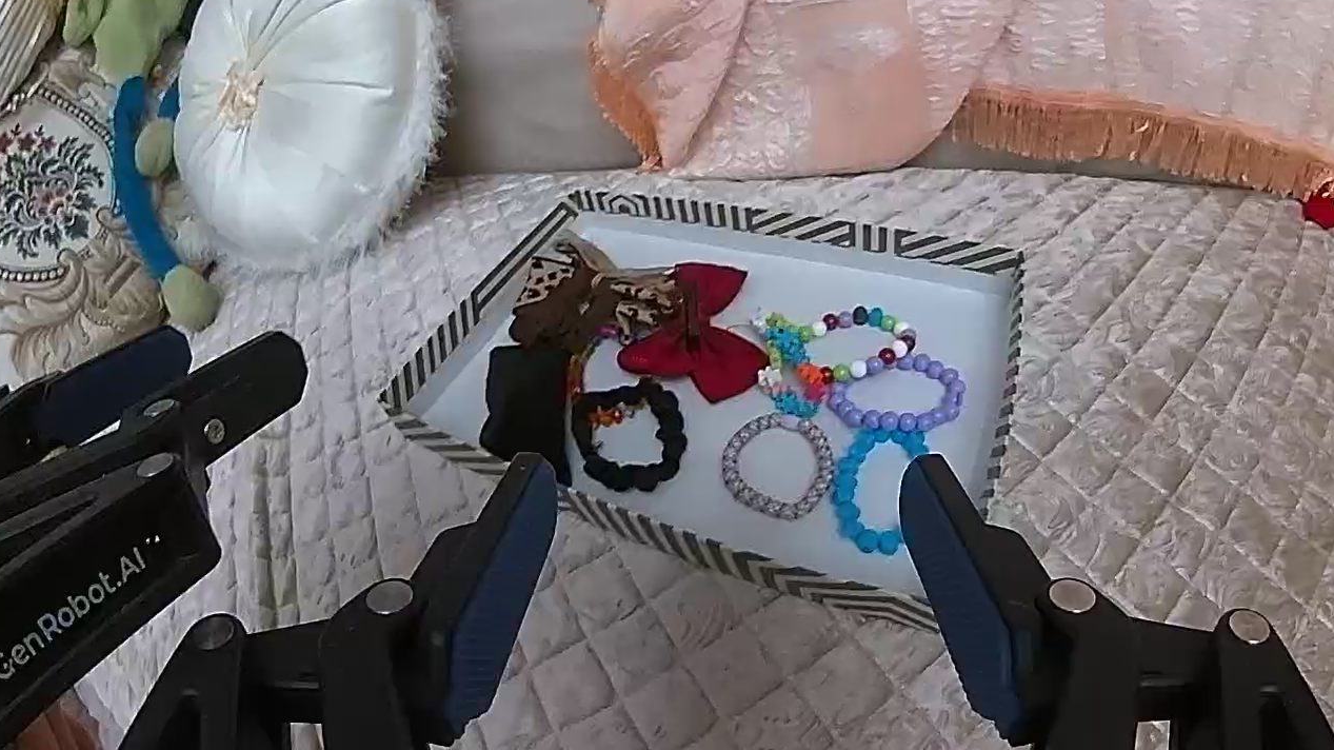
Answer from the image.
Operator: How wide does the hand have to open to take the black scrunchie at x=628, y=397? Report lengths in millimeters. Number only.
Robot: 59
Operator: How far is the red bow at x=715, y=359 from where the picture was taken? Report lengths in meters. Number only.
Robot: 0.364
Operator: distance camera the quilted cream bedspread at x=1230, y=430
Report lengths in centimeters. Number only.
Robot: 27.4
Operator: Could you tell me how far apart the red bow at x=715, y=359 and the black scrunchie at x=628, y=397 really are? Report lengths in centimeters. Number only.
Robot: 5.4
